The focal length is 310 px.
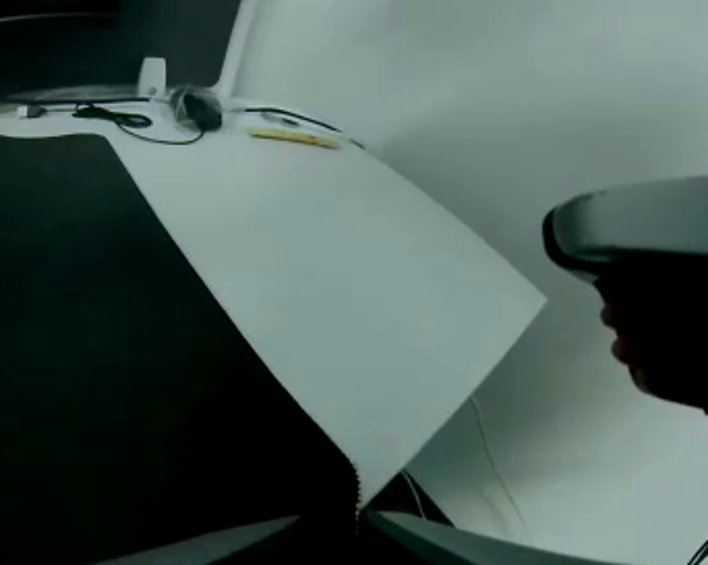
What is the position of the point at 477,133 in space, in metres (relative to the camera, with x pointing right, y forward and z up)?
(0.204, 0.512, 0.259)

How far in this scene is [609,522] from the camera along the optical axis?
1.496 ft

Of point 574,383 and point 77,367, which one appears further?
point 574,383

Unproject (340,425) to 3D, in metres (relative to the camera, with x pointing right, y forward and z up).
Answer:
(-0.006, 0.138, -0.068)

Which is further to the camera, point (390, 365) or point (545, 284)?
point (545, 284)

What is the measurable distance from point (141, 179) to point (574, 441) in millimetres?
774

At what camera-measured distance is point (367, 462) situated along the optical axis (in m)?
0.13

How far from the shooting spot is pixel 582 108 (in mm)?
409

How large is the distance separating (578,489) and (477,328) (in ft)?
1.97

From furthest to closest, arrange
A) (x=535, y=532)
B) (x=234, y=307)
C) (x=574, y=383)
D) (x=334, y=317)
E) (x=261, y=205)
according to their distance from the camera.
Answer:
(x=535, y=532) → (x=574, y=383) → (x=261, y=205) → (x=334, y=317) → (x=234, y=307)

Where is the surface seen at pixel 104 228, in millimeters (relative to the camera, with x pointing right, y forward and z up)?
(-155, 170, 41)

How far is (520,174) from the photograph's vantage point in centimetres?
49.0

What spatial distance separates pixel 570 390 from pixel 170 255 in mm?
634

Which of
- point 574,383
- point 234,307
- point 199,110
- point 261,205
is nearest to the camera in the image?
point 234,307

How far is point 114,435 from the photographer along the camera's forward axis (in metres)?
0.09

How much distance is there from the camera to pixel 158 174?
247 mm

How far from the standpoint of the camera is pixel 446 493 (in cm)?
68.9

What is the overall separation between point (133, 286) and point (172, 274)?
0.077ft

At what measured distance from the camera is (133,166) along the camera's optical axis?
9.65 inches

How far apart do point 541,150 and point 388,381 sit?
0.49 metres

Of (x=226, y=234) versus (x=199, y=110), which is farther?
(x=199, y=110)

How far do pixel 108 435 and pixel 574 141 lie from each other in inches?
24.29

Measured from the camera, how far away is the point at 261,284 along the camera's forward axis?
19.1 centimetres
